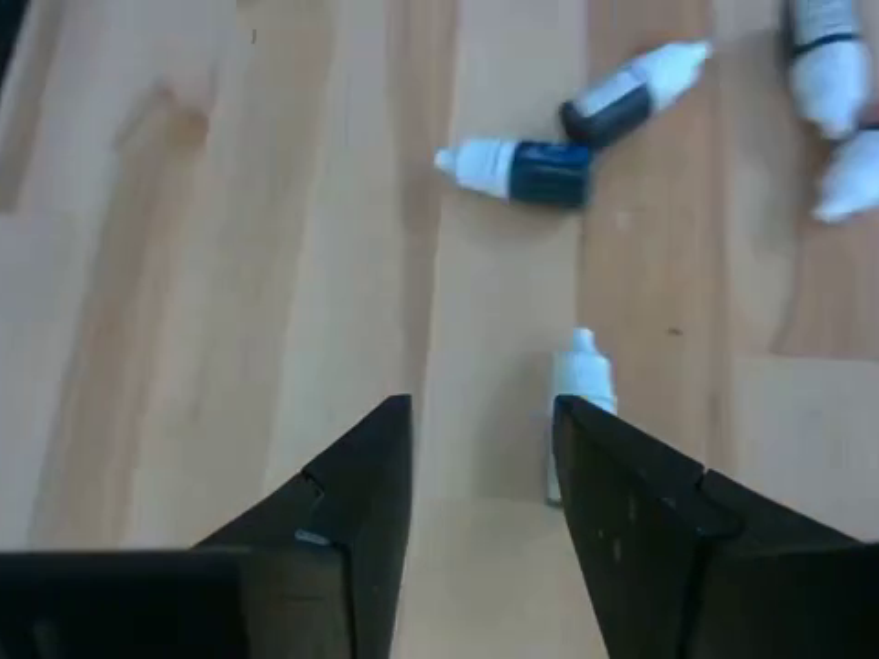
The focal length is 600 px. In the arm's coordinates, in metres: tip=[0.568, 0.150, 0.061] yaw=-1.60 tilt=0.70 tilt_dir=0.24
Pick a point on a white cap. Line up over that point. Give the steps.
White cap: at (878, 158)
Spot straight below the gripper: (523, 460)
Gap right in the picture: about 0.100 m
Gap up in the picture: about 0.077 m
Picture right, in the arm's axes = (cos(yaw), sin(yaw)) = (cos(-1.60), sin(-1.60)) = (-0.029, -1.000)
Picture up, in the arm's axes = (-sin(yaw), cos(yaw)) = (1.000, -0.029)
Move = gap right * picture right + gap up * picture up = 0.100 * (-0.029, -1.000) + 0.077 * (1.000, -0.029) = (0.074, -0.102) m
Goal = tip + move = (0.568, 0.150) + (0.074, -0.102) = (0.642, 0.048) m
Distance to move = sqrt(0.074^2 + (-0.102)^2) = 0.126 m
Lined up already (within 0.02 m)? 0.126 >= 0.02, so no
